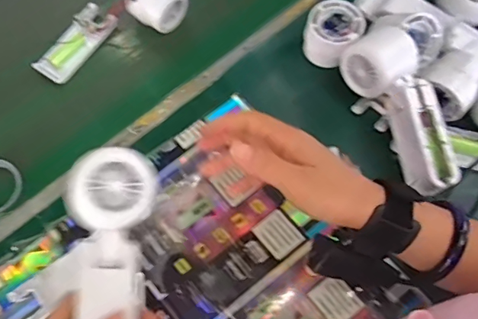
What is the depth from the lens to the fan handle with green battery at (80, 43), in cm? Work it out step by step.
Opposite edges: (107, 13), (48, 80)
Physical size parallel to the image plane ≈ 10.5 cm
Size in the image = sqrt((107 - 48)^2 + (80 - 13)^2) = 89 px
Focal length ≈ 460 px
Distance = focal length * physical size / size in the image = 460 * 10.5 / 89 = 54.3 cm
